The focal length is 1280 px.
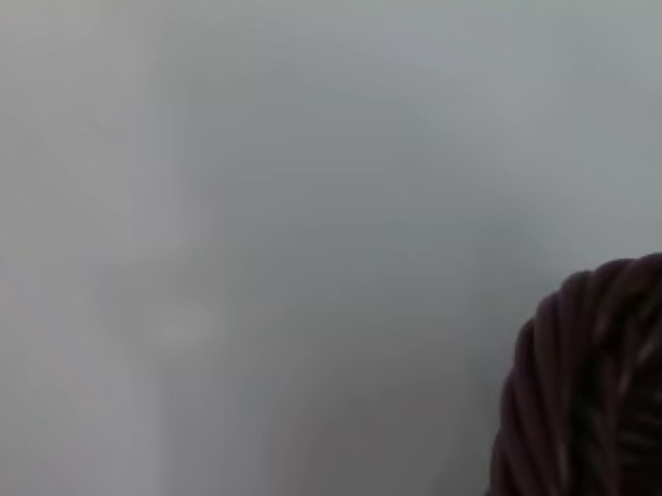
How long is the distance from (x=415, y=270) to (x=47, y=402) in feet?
0.340

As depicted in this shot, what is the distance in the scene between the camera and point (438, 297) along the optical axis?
334mm

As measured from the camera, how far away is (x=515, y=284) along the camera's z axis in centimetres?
34.4

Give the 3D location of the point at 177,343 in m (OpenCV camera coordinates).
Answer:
(-0.037, 0.023, 0.304)

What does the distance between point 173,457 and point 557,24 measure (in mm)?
185

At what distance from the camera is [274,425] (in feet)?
0.989

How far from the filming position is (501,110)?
14.57 inches

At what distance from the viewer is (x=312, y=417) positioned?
30.6cm

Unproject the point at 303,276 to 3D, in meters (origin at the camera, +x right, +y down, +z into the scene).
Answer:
(-0.007, 0.007, 0.323)

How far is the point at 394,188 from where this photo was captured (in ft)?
1.133

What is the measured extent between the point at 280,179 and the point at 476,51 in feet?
0.257

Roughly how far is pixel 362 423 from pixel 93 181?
0.089 m

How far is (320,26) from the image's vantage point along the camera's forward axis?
364mm

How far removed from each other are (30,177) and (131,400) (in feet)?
0.202

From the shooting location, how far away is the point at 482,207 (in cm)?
35.2

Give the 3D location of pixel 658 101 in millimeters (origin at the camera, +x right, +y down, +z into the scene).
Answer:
(96, -42, 393)

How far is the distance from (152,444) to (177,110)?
9.2 centimetres

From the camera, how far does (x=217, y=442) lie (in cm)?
29.5
